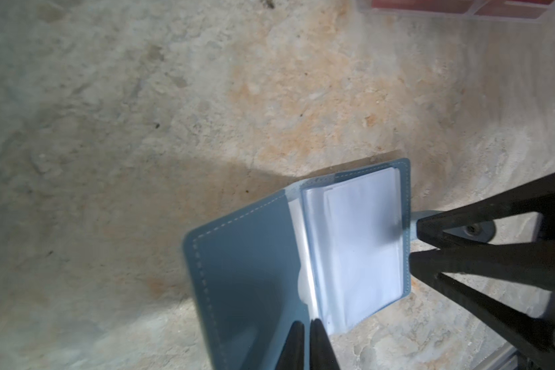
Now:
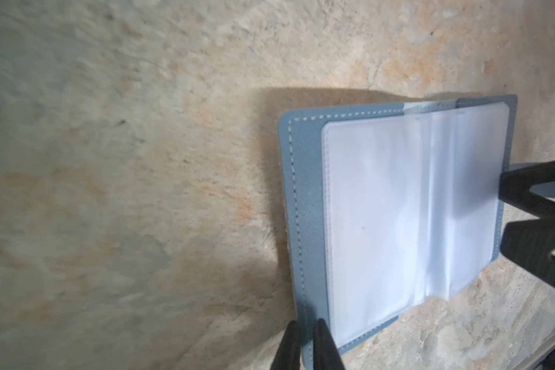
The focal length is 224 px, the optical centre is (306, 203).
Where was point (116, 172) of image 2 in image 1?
[53, 285]
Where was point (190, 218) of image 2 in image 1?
[113, 302]
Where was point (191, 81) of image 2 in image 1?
[95, 213]
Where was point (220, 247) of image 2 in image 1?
[141, 317]
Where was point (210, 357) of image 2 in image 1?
out of view
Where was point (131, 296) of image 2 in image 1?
[79, 362]
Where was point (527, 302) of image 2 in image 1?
hidden
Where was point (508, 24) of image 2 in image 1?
[383, 82]
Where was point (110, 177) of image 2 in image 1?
[49, 289]
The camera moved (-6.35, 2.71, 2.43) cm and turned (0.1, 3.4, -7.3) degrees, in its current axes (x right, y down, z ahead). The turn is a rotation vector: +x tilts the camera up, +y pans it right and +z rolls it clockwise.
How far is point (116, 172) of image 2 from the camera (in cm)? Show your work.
Same point in image 1: (53, 285)
Lens distortion: small, but non-square pixels can throw off triangulation
Depth by eye ≈ 6.6 cm
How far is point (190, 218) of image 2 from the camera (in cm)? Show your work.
Same point in image 1: (113, 302)
Lens distortion: small, but non-square pixels can throw off triangulation
Depth by eye ≈ 7.7 cm
